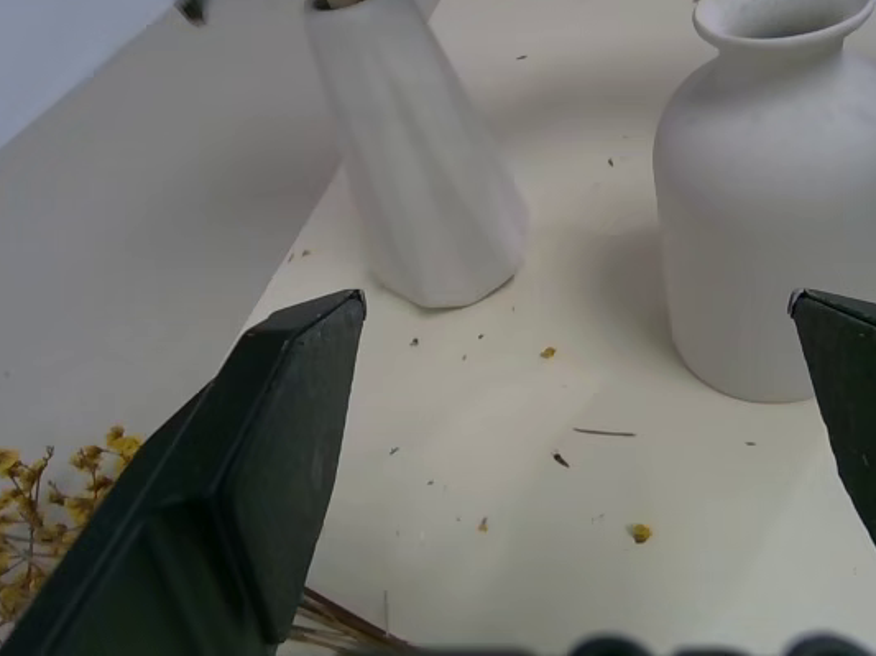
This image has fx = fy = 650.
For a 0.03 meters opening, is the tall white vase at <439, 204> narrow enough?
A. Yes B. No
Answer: B
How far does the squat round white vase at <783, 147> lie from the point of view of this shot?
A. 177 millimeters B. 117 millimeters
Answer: A
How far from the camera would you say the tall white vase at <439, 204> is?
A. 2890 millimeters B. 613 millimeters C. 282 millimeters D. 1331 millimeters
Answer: C
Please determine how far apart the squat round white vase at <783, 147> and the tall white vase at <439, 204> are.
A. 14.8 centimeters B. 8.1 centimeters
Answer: A
